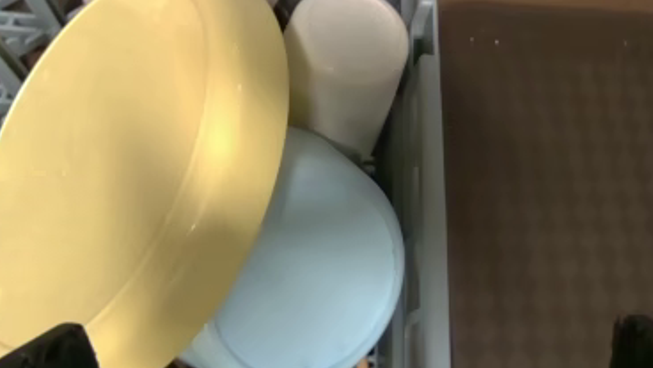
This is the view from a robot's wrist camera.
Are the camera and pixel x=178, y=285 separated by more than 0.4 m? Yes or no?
No
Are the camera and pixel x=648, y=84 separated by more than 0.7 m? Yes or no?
No
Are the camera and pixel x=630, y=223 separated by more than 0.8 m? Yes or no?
No
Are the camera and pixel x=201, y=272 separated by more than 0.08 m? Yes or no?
Yes
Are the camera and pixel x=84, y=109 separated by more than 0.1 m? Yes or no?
Yes
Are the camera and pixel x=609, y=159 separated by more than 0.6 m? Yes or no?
No
